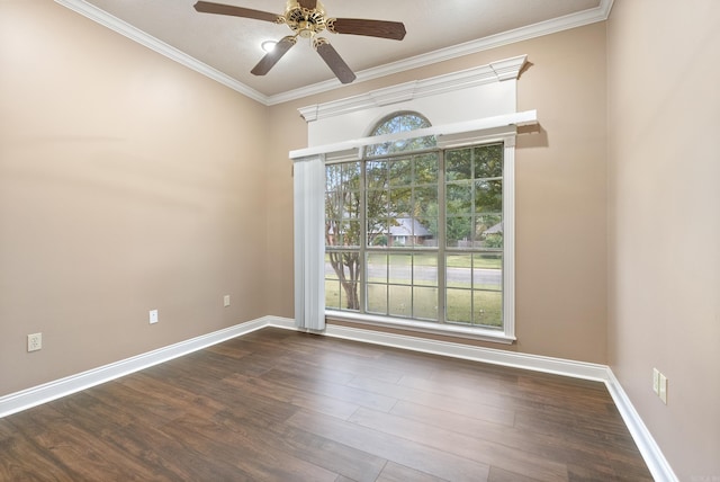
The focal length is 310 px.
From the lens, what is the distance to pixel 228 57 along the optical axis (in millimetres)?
3096

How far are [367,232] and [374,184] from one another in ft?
1.83

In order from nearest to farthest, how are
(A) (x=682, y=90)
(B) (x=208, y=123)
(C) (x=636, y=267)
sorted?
(A) (x=682, y=90) < (C) (x=636, y=267) < (B) (x=208, y=123)

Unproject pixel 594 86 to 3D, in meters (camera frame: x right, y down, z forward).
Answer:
(1.86, -1.23, 2.45)

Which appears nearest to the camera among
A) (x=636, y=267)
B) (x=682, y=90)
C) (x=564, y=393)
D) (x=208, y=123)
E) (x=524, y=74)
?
(x=682, y=90)

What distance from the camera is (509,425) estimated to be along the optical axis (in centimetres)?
190

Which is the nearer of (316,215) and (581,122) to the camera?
(581,122)

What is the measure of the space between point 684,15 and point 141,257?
12.5 ft

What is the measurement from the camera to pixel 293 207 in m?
3.86

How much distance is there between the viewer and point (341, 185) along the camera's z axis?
3727 millimetres

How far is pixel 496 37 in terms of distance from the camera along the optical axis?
2.75 metres

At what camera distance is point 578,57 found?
2502mm

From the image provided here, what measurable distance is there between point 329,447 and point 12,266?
2.37 meters

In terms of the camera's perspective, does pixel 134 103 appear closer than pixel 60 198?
No

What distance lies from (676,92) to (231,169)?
12.0 feet

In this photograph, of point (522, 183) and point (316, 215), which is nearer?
point (522, 183)

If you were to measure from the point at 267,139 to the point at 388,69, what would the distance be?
1.77m

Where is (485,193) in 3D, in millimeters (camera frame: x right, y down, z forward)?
(1196, -456, 2945)

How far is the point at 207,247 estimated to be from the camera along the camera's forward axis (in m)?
3.35

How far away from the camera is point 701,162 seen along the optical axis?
46.8 inches

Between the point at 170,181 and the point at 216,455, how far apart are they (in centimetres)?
243

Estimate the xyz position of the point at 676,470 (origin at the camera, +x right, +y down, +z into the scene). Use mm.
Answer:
(1376, 995, 1342)

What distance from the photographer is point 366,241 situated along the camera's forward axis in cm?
357
